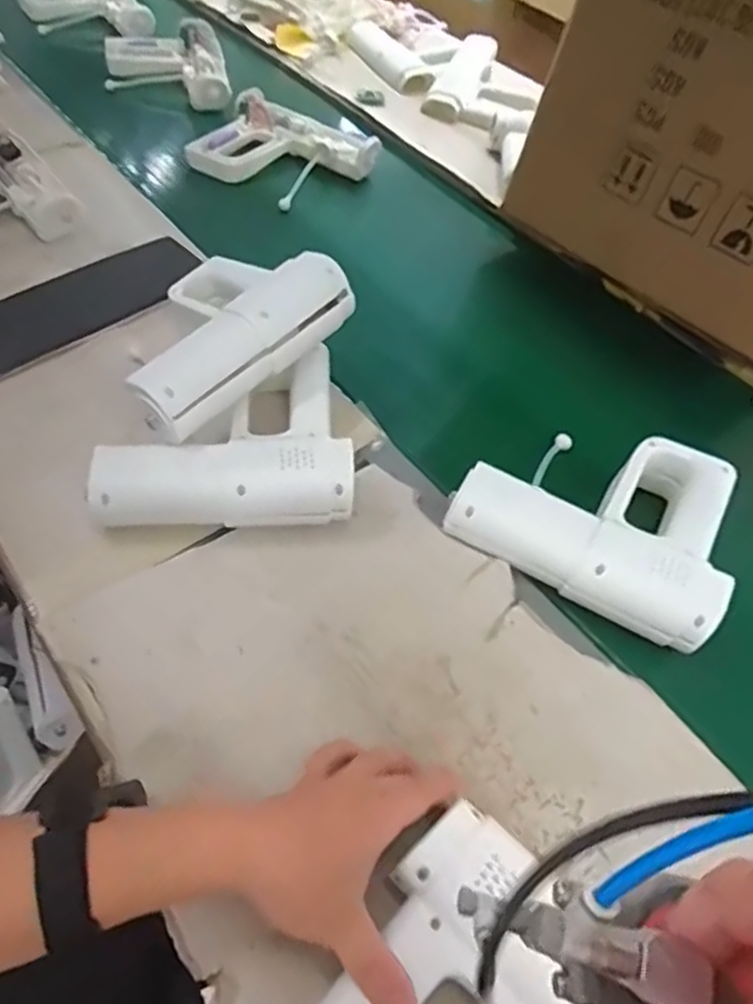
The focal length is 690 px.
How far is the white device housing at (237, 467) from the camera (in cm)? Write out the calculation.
Opposite edges: (90, 511), (351, 441)
True size ≈ 23.4 cm
Size in pixels = √((351 − 90)² + (511 − 441)²) = 270 px
Depth = focal length × true size / size in pixels = 690 × 23.4 / 270 = 59.8 cm
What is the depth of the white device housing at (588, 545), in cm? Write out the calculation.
Opposite edges: (466, 473), (729, 605)
True size ≈ 24.6 cm
Size in pixels = √((729 − 466)² + (605 − 473)²) = 294 px
Depth = focal length × true size / size in pixels = 690 × 24.6 / 294 = 57.7 cm
